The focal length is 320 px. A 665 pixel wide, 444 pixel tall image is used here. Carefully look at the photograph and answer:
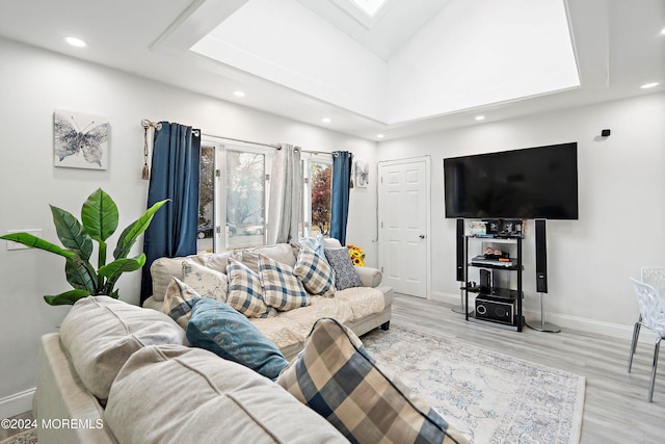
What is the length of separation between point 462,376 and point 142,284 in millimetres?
2763

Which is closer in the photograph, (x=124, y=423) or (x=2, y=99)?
(x=124, y=423)

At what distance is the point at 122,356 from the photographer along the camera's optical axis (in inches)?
34.7

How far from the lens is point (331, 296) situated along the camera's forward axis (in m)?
3.14

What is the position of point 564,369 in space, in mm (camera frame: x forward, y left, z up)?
(2693, -1942, -1234)

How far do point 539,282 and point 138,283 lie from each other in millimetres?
4083

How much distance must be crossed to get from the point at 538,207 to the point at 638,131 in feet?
3.80

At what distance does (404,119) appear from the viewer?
4.29 m

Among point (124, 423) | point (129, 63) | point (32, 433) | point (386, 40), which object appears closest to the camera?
point (124, 423)

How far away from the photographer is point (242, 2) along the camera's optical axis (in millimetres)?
1853

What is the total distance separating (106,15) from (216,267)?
6.13 ft

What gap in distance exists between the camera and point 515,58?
11.4 feet

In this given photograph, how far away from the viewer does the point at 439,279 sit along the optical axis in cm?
471

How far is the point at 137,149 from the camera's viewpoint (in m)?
2.75

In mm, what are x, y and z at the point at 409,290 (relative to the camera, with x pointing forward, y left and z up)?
(5023, -1207, -1069)

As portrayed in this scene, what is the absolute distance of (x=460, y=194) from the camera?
4297mm

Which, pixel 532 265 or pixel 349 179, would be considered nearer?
pixel 532 265

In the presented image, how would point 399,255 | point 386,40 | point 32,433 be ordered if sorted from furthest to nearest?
1. point 399,255
2. point 386,40
3. point 32,433

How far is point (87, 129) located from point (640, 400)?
14.7ft

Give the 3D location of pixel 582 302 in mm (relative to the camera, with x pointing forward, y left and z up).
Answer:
(3619, -2808, -899)

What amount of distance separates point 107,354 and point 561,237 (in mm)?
4334

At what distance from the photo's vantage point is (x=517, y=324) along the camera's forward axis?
11.7 ft

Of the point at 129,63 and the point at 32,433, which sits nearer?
the point at 32,433
